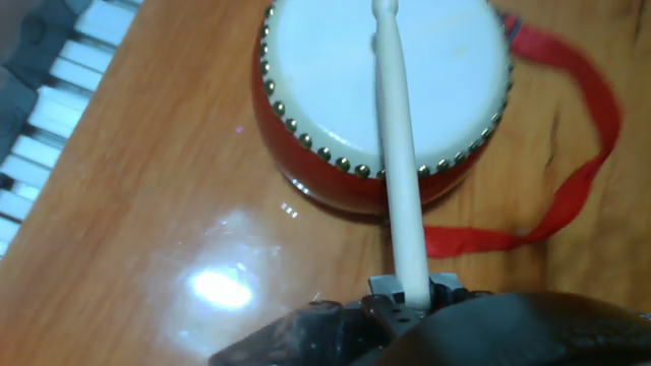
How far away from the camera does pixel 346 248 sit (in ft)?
1.23

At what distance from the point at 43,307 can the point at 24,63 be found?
0.19 meters

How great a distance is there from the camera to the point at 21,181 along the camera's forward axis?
1.187 feet

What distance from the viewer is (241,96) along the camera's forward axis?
0.39 meters

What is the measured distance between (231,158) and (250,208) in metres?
0.05

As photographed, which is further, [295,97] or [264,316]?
[264,316]

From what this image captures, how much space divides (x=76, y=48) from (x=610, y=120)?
0.46 metres

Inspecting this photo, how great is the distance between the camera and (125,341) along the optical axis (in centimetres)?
34.0

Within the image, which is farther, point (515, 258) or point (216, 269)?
point (515, 258)

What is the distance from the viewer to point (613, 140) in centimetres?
39.5

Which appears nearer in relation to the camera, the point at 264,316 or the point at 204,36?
the point at 264,316

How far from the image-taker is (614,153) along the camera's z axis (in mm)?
415

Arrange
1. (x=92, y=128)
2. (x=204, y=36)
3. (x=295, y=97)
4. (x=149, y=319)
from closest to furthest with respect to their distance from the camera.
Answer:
1. (x=295, y=97)
2. (x=149, y=319)
3. (x=92, y=128)
4. (x=204, y=36)

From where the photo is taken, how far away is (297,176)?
322 millimetres

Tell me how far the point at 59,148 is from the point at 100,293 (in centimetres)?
12.1

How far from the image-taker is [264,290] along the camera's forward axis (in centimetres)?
35.9

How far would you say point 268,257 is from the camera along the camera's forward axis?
1.199 ft

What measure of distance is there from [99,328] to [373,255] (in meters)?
0.21

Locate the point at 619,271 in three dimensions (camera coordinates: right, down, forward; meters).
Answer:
(0.245, 0.073, 0.394)

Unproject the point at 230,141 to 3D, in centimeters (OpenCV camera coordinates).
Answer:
(-8.5, -3.7, 38.4)

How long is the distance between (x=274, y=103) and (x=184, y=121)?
0.434 feet

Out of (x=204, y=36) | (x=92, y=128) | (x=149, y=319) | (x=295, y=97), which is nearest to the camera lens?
(x=295, y=97)

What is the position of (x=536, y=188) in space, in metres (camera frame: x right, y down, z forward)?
(0.178, 0.002, 0.404)
